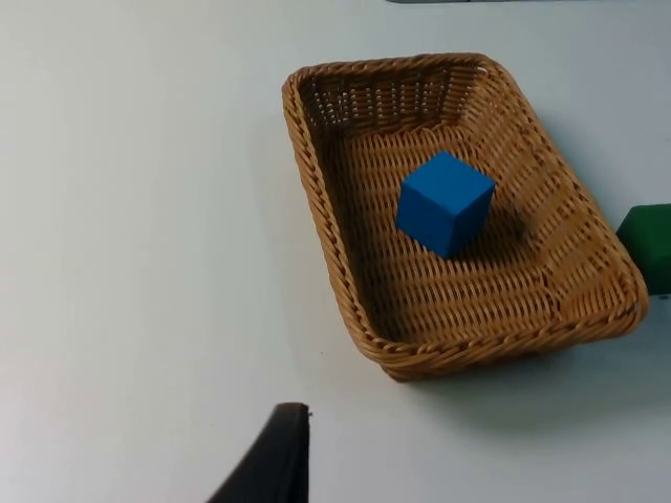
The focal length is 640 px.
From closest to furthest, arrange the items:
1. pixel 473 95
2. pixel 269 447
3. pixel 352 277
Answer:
pixel 269 447
pixel 352 277
pixel 473 95

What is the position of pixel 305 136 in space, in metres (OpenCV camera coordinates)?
(-0.026, -0.098, 0.499)

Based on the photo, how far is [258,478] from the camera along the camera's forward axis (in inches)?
3.44

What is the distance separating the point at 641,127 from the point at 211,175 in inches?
16.33

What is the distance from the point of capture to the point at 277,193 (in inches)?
21.63

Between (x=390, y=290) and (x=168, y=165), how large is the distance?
0.231m

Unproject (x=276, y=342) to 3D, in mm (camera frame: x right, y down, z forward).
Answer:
(-45, 56, 458)

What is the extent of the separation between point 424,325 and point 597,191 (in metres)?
0.226

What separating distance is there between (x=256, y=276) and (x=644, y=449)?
294 mm

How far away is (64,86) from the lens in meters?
0.623

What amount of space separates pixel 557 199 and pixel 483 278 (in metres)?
0.080

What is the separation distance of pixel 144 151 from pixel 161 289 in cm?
15.5

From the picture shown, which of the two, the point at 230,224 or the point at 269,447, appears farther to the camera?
the point at 230,224

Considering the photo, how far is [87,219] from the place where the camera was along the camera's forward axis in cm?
52.0

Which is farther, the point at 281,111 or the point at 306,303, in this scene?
the point at 281,111

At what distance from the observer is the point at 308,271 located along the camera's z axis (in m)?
0.498

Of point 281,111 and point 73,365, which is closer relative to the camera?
point 73,365

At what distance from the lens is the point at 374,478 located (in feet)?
1.318

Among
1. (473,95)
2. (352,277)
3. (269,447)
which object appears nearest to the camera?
(269,447)

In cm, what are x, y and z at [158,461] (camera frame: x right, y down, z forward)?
(-11.1, 12.3, 40.1)

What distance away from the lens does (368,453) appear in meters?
0.412

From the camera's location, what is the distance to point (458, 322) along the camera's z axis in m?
0.464

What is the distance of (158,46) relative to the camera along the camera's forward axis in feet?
2.203
